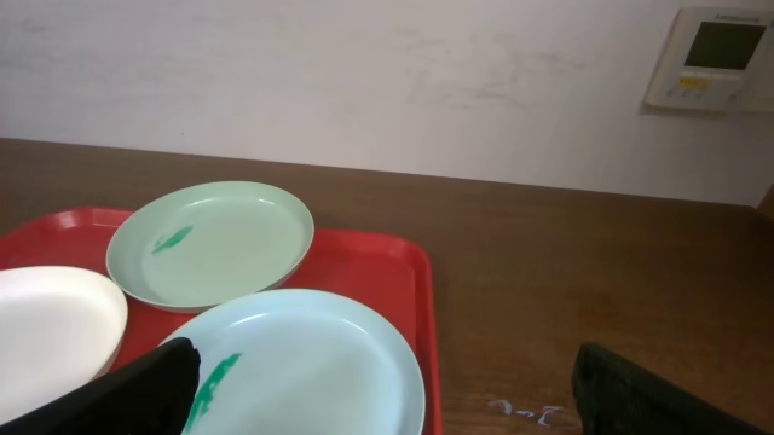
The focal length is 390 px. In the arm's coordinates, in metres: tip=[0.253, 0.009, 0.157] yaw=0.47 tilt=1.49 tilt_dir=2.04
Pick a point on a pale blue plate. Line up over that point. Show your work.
Pale blue plate: at (328, 364)
Going straight down, the gripper lands: below the image
Offset right in the image ~ -0.031 m
Offset up in the image ~ 0.131 m
Image right, in the arm's axes = (cos(yaw), sin(yaw)) = (cos(0.47), sin(0.47)) = (0.892, 0.453)
Image up, in the arm's axes = (-sin(yaw), cos(yaw)) = (-0.453, 0.892)
Move = offset right * image right + offset up * image up = -0.031 * (0.892, 0.453) + 0.131 * (-0.453, 0.892) = (-0.087, 0.103) m
Target = tip + move = (0.253, 0.009) + (-0.087, 0.103) = (0.166, 0.112) m
Distance to move = sqrt((-0.087)**2 + 0.103**2) = 0.135 m
Lined up before the move (within 0.02 m)? 0.135 >= 0.02, so no
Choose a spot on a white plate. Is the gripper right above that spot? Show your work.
White plate: at (48, 319)
Going straight down, the gripper lands: below the image
Offset right in the image ~ -0.255 m
Offset up in the image ~ 0.160 m
Image right, in the arm's axes = (cos(yaw), sin(yaw)) = (cos(0.47), sin(0.47)) = (0.892, 0.453)
Image up, in the arm's axes = (-sin(yaw), cos(yaw)) = (-0.453, 0.892)
Move = offset right * image right + offset up * image up = -0.255 * (0.892, 0.453) + 0.160 * (-0.453, 0.892) = (-0.300, 0.027) m
Target = tip + move = (0.253, 0.009) + (-0.300, 0.027) = (-0.047, 0.036) m
Distance to move = sqrt((-0.300)**2 + 0.027**2) = 0.301 m
Lined up (within 0.02 m)? 0.301 >= 0.02, so no
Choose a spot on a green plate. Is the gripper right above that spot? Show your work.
Green plate: at (219, 243)
Going straight down, the gripper lands: below the image
Offset right in the image ~ -0.161 m
Offset up in the image ~ 0.269 m
Image right, in the arm's axes = (cos(yaw), sin(yaw)) = (cos(0.47), sin(0.47)) = (0.892, 0.453)
Image up, in the arm's axes = (-sin(yaw), cos(yaw)) = (-0.453, 0.892)
Move = offset right * image right + offset up * image up = -0.161 * (0.892, 0.453) + 0.269 * (-0.453, 0.892) = (-0.265, 0.167) m
Target = tip + move = (0.253, 0.009) + (-0.265, 0.167) = (-0.012, 0.176) m
Distance to move = sqrt((-0.265)**2 + 0.167**2) = 0.313 m
Lined up (within 0.02 m)? 0.313 >= 0.02, so no
